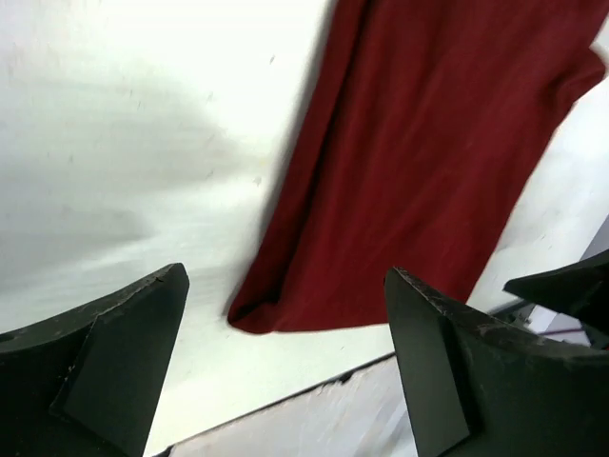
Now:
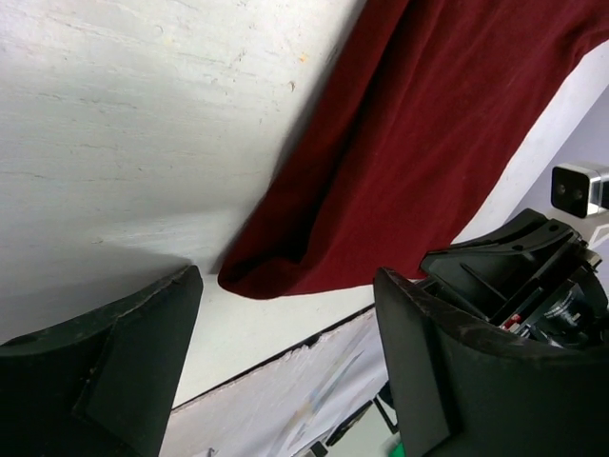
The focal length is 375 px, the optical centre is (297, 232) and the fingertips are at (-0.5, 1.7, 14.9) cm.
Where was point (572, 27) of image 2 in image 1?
[549, 80]
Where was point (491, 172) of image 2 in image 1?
[496, 218]
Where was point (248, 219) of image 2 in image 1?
[243, 277]
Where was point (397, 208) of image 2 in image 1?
[392, 254]
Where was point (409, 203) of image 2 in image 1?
[405, 249]
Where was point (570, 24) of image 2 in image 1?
[545, 79]
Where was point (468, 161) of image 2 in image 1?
[455, 209]
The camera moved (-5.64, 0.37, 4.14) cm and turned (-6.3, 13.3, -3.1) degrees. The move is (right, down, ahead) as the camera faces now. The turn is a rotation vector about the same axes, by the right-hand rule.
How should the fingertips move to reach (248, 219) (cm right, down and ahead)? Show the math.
Same point in image 1: (243, 277)
Lens distortion: small
Corrected for the turn = (243, 277) rotated by (6.3, -13.3, 3.1) degrees = (149, 231)
Disparity in x = 149 - 248 = -99 px
Pixels from centre = 149 - 297 = -148 px
Depth = (focal length × move right - pixels from centre × move ahead) / disparity = (375 × (-5.64) - (-148) × 4.14) / (-99) = (-2115 - (-612.72)) / (-99) = -1502.28 / (-99) = 15.2 cm
Right of the camera = (x - centre x) × depth / focal length = (248 - 297) × 15.2 / 375 = -2.0 cm
Down from the camera = (y - centre y) × depth / focal length = (219 - 232) × 15.2 / 375 = -0.5 cm
From the fingertips = (right, down, depth) - fingertips = (-2.0, -0.5, 15.2) - (-0.5, 1.7, 14.9) = (-1.5, -2.2, 0.3) cm
Would the fingertips close on that exact spot? no
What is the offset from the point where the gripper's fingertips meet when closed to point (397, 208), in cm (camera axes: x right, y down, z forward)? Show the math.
Same point in image 1: (392, 254)
Lens distortion: small
Corrected for the turn = (392, 254) rotated by (6.3, -13.3, 3.1) degrees = (303, 215)
Disparity in x = 303 - 397 = -94 px
Pixels from centre = 303 - 297 = 6 px
Depth = (focal length × move right - pixels from centre × move ahead) / disparity = (375 × (-5.64) - 6 × 4.14) / (-94) = (-2115 - 24.84) / (-94) = -2139.84 / (-94) = 22.8 cm
Right of the camera = (x - centre x) × depth / focal length = (397 - 297) × 22.8 / 375 = 6.1 cm
Down from the camera = (y - centre y) × depth / focal length = (208 - 232) × 22.8 / 375 = -1.5 cm
From the fingertips = (right, down, depth) - fingertips = (6.1, -1.5, 22.8) - (-0.5, 1.7, 14.9) = (6.6, -3.2, 7.9) cm
Would the fingertips close on that exact spot? no
